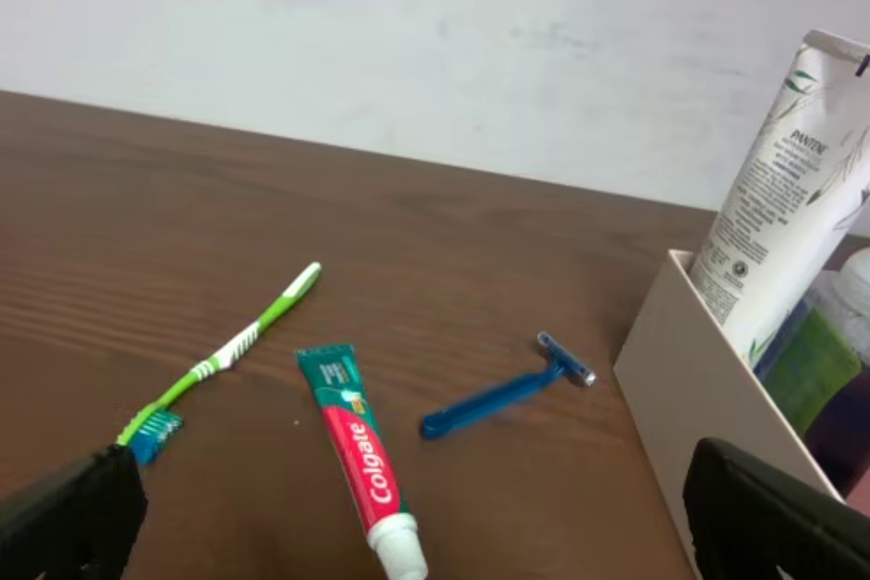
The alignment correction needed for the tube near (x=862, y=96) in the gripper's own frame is 0.191 m to the right and 0.033 m up.
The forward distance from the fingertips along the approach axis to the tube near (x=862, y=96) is 0.172 m.
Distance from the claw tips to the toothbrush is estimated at 0.222 m.
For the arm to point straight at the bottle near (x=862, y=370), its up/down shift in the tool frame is 0.080 m down.
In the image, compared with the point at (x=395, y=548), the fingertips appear higher.
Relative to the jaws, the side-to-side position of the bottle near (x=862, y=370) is 0.205 m to the right.
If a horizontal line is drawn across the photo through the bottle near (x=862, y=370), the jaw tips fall below it.
